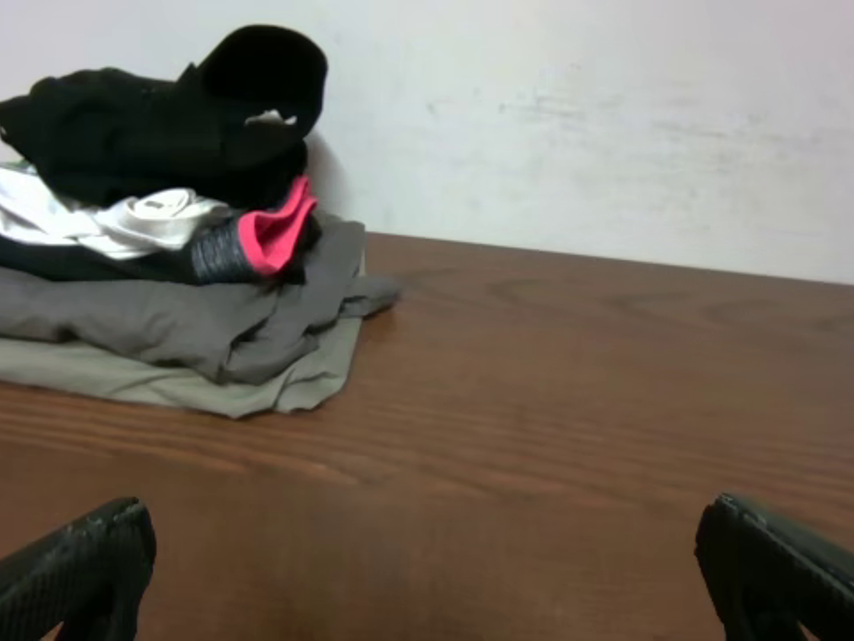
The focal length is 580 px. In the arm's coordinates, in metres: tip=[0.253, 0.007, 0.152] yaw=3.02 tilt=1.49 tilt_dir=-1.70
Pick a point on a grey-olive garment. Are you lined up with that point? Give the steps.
Grey-olive garment: at (230, 330)
Where the gripper would land, going straight down: below the image
Gap right in the image: about -0.103 m
Gap up in the image: about 0.223 m
Image right, in the arm's axes = (cos(yaw), sin(yaw)) = (cos(3.02), sin(3.02)) = (-0.993, 0.121)
Image up, in the arm's axes = (-sin(yaw), cos(yaw)) = (-0.121, -0.993)
Move = gap right * image right + gap up * image up = -0.103 * (-0.993, 0.121) + 0.223 * (-0.121, -0.993) = (0.075, -0.234) m
Target = tip + move = (0.253, 0.007) + (0.075, -0.234) = (0.328, -0.227) m
Length of the move = sqrt(0.075^2 + (-0.234)^2) = 0.246 m
Lined up (within 0.02 m)? 0.246 >= 0.02, so no
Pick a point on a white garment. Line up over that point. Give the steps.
White garment: at (150, 223)
Where the gripper would land, going straight down: below the image
Gap right in the image: about -0.173 m
Gap up in the image: about 0.290 m
Image right, in the arm's axes = (cos(yaw), sin(yaw)) = (cos(3.02), sin(3.02)) = (-0.993, 0.121)
Image up, in the arm's axes = (-sin(yaw), cos(yaw)) = (-0.121, -0.993)
Move = gap right * image right + gap up * image up = -0.173 * (-0.993, 0.121) + 0.290 * (-0.121, -0.993) = (0.137, -0.309) m
Target = tip + move = (0.253, 0.007) + (0.137, -0.309) = (0.390, -0.302) m
Length of the move = sqrt(0.137^2 + (-0.309)^2) = 0.338 m
Already lined up (within 0.02 m)? 0.338 >= 0.02, so no
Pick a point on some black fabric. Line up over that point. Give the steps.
Black fabric: at (123, 134)
Where the gripper would land, going straight down: below the image
Gap right in the image: about -0.208 m
Gap up in the image: about 0.342 m
Image right, in the arm's axes = (cos(yaw), sin(yaw)) = (cos(3.02), sin(3.02)) = (-0.993, 0.121)
Image up, in the arm's axes = (-sin(yaw), cos(yaw)) = (-0.121, -0.993)
Move = gap right * image right + gap up * image up = -0.208 * (-0.993, 0.121) + 0.342 * (-0.121, -0.993) = (0.165, -0.365) m
Target = tip + move = (0.253, 0.007) + (0.165, -0.365) = (0.418, -0.358) m
Length of the move = sqrt(0.165^2 + (-0.365)^2) = 0.401 m
Already lined up (within 0.02 m)? 0.401 >= 0.02, so no
